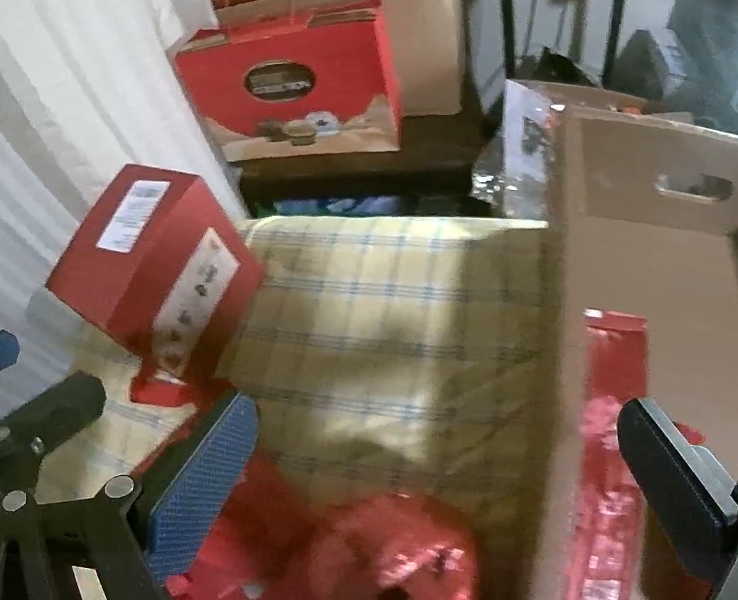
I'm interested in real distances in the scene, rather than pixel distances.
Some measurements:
How far would I have to move to get from point [539, 35] to point [350, 464] in a straight line? -> 934 mm.
Can you tell how far point [666, 96] is from the camera? -> 565 mm.
Say the depth of point [271, 450]. -> 281 mm.
Depth ordering question: point [539, 35] in front of point [574, 158] relative to the camera? -> Nope.
Compute the norm of the vector from point [666, 96] to point [161, 50]. -> 791 mm.
Tell me by how much point [161, 50] is farther from the camera than point [645, 290]. -> 160 mm.
